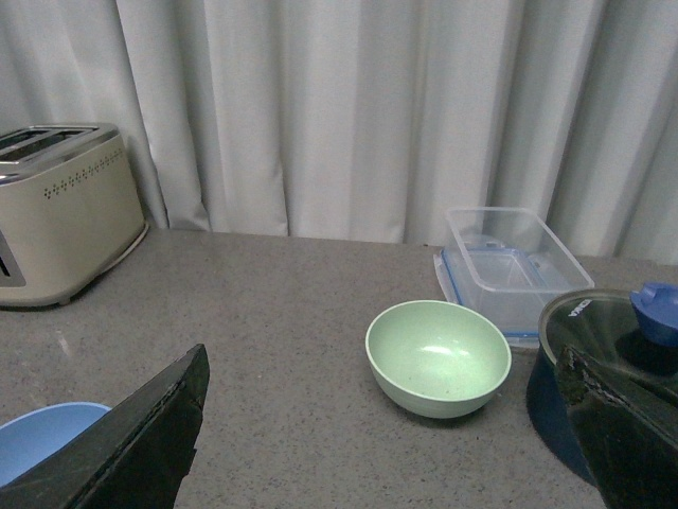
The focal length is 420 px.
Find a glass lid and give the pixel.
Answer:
[604,357]

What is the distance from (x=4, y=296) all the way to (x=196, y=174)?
303mm

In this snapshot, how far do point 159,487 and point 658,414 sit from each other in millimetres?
90

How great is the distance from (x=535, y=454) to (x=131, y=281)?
1.788 ft

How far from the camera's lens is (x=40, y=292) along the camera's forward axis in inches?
20.43

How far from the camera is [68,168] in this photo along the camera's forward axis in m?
0.52

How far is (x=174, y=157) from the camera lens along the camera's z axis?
2.090 ft

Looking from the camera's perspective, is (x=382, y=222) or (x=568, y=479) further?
(x=382, y=222)

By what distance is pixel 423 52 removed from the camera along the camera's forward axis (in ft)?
1.79

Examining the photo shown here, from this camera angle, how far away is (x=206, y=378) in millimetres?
99

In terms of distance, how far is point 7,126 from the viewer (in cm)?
65.8

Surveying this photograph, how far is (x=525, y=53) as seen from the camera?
21.30 inches

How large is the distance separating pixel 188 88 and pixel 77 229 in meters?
0.25

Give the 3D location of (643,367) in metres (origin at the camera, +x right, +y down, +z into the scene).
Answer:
(0.241, 0.085, 0.331)

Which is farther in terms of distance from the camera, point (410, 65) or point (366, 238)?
point (366, 238)

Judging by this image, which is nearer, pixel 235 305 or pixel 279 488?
pixel 279 488

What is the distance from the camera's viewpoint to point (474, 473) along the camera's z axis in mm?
345

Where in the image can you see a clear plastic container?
[507,266]

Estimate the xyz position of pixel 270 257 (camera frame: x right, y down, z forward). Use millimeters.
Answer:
(-107, -4, 656)
